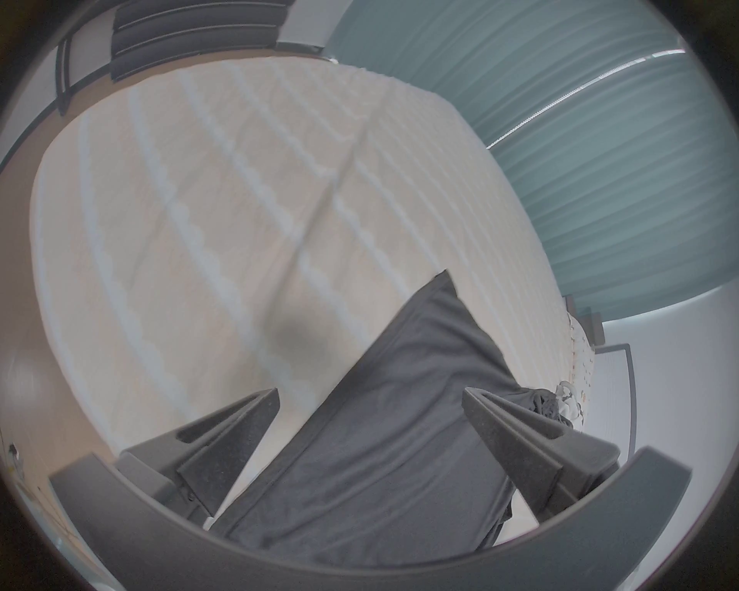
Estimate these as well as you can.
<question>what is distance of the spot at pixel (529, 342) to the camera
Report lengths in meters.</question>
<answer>0.433</answer>
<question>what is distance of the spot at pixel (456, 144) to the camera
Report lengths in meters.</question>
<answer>0.506</answer>
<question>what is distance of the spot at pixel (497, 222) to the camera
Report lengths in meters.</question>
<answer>0.488</answer>
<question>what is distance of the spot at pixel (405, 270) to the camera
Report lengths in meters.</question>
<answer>0.237</answer>
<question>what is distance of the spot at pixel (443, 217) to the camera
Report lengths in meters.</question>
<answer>0.317</answer>
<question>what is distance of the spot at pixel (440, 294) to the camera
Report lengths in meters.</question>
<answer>0.244</answer>
